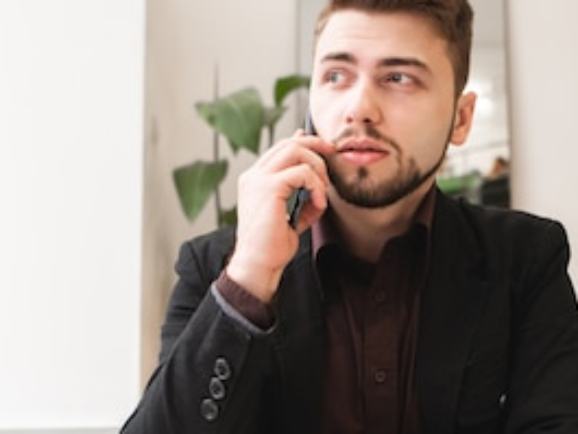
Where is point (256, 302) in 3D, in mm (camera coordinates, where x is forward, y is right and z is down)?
(1089, -38, 103)

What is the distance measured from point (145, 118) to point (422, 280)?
140 centimetres

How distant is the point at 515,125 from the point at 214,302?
3070 mm

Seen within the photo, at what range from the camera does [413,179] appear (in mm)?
1331

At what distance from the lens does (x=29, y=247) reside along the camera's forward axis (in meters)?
2.57

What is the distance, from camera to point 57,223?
2.57 m

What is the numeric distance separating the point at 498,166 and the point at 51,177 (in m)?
2.01

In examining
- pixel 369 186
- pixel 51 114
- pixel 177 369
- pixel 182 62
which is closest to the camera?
pixel 177 369

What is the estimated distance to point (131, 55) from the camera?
256 cm

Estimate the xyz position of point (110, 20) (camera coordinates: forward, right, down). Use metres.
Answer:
(2.56, -0.49, -0.55)

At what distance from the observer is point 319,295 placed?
1330 mm

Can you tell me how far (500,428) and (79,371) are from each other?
156 cm

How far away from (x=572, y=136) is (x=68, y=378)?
2.46 meters

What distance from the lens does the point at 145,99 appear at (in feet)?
8.56

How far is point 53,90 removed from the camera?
2560 millimetres

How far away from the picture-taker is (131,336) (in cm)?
258

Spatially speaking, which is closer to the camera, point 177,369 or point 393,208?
point 177,369

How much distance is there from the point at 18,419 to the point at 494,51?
2464 mm

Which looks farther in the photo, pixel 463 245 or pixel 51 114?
pixel 51 114

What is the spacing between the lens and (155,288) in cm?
288

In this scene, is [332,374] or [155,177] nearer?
[332,374]

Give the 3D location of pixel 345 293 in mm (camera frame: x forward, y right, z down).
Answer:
(1411, 90, 121)

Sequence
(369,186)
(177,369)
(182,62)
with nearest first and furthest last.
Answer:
(177,369) → (369,186) → (182,62)
